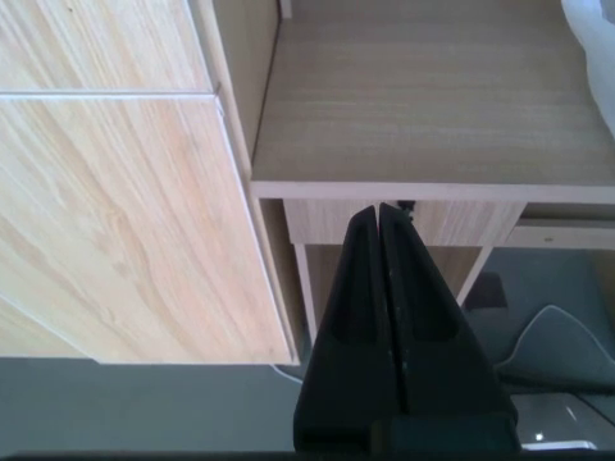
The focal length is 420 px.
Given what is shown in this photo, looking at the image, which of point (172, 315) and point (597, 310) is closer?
point (172, 315)

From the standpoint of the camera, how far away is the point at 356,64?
1.855 ft

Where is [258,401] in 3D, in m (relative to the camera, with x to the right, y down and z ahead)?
(-0.121, 0.417, 1.015)

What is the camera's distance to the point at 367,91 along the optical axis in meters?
0.533

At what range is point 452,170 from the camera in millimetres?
452

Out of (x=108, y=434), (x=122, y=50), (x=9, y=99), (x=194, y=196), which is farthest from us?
(x=108, y=434)

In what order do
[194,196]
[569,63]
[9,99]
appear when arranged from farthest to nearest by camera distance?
[569,63] > [194,196] > [9,99]

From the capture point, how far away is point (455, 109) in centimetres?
51.2

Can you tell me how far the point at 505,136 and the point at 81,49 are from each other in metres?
0.440

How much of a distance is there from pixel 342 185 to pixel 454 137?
15.1 centimetres

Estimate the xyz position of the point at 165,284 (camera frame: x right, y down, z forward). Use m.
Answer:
(-0.222, 0.086, 0.664)

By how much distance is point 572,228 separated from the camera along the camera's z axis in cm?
53.2

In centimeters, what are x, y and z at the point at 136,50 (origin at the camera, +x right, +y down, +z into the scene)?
(-13.7, -14.4, 34.3)

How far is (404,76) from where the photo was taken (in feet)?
1.805

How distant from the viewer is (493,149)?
0.471 meters

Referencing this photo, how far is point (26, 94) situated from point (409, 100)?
0.405m

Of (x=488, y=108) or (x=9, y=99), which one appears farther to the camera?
(x=488, y=108)

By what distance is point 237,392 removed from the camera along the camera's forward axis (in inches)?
40.54

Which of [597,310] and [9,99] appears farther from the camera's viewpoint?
[597,310]

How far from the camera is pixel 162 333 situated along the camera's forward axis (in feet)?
2.724

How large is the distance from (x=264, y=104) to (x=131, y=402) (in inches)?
33.43

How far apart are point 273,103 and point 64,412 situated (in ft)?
3.087

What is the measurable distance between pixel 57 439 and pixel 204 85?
997 mm
